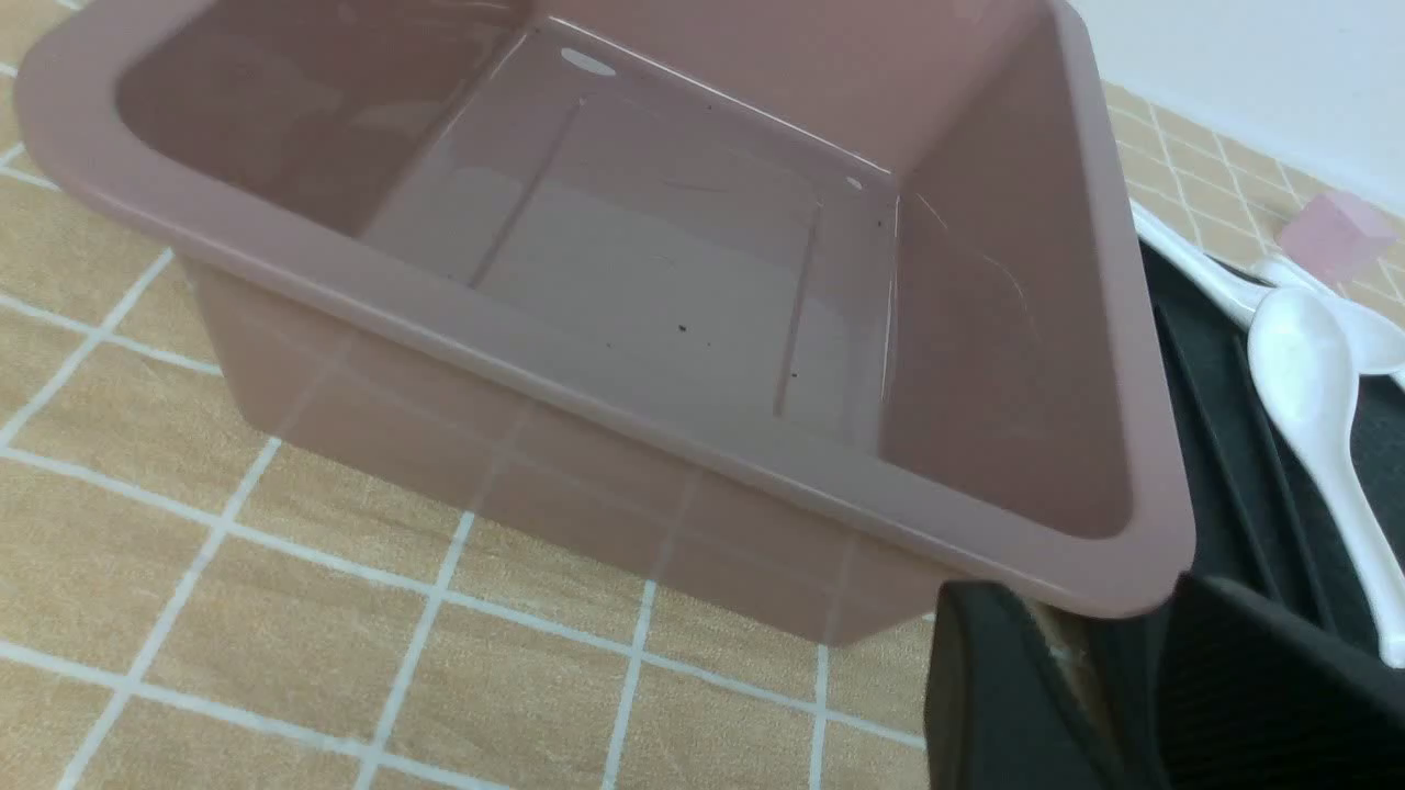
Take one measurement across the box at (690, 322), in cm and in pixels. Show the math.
Actual size ≈ 20.5 cm
Edge pixels: (205, 322), (1153, 322)
Size in pixels = 1153 − 205 = 948 px
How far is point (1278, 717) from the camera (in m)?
0.093
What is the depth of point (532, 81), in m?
0.369
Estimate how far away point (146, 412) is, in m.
0.224
